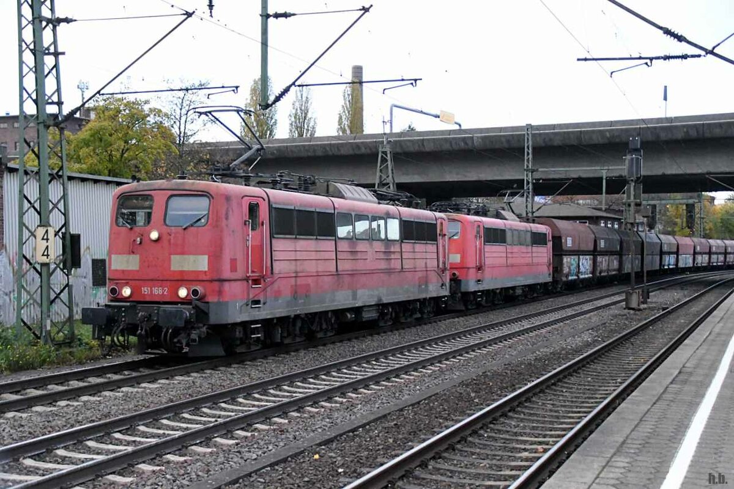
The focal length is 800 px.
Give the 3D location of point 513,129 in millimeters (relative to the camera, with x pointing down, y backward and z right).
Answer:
(-5632, -38875, 7156)

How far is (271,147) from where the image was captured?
42.3 metres

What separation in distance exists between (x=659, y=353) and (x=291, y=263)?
23.4 ft

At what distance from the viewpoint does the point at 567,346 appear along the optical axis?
1709cm

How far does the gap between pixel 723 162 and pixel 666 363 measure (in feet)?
85.7

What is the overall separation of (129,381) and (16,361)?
3.09 m

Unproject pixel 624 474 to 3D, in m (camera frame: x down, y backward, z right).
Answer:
(1.95, -6.77, 2.19)

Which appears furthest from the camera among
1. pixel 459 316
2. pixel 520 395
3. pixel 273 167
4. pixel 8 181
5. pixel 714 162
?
pixel 273 167

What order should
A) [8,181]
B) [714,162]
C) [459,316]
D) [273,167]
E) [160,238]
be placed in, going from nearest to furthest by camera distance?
1. [160,238]
2. [8,181]
3. [459,316]
4. [714,162]
5. [273,167]

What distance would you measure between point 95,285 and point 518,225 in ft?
50.6

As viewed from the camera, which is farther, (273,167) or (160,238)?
(273,167)

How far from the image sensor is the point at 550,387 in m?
12.0

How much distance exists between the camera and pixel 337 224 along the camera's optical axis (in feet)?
54.6

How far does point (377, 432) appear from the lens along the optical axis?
8.90 metres

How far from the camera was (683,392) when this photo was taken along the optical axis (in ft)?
35.5

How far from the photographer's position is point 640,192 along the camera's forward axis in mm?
26234

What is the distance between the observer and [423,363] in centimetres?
1403

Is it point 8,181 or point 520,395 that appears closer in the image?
point 520,395

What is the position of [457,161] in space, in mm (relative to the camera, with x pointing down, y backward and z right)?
(-4276, -41062, 4655)

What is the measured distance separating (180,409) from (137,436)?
1.14 m

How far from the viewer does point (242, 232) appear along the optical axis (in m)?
13.5

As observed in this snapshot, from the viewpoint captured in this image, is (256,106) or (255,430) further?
(256,106)

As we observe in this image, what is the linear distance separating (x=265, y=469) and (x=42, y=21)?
11.3m
